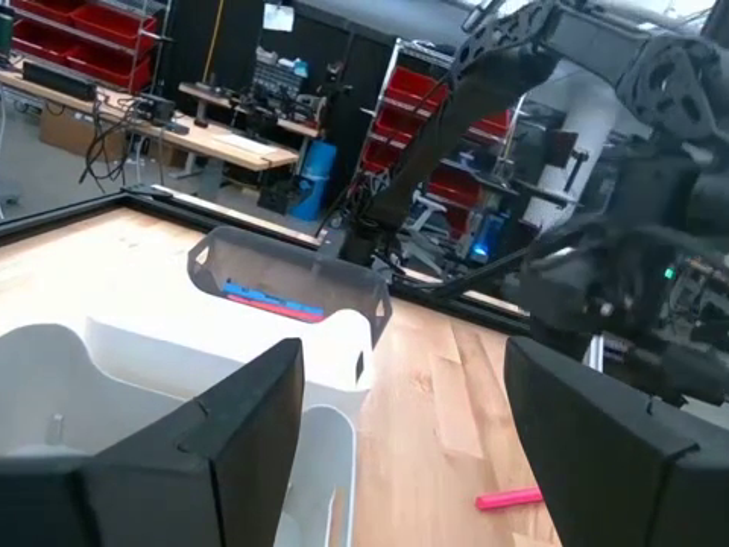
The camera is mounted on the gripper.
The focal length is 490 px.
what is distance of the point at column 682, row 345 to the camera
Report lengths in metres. Along the camera's viewing axis, the point at column 682, row 345 is 0.297 metres out.
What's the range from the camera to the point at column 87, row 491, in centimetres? The range from the camera to the point at column 87, row 491 is 3.6 centimetres.
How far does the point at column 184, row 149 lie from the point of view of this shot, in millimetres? From the lens, the point at column 184, row 149 is about 1902 millimetres away.
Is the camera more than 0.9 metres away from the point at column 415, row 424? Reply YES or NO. NO
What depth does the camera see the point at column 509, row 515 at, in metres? The camera sees the point at column 509, row 515 at a depth of 0.377 metres.
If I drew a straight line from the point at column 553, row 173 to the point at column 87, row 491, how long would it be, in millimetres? distance from the point at column 553, row 173 to the point at column 87, row 491 is roughly 4424 millimetres
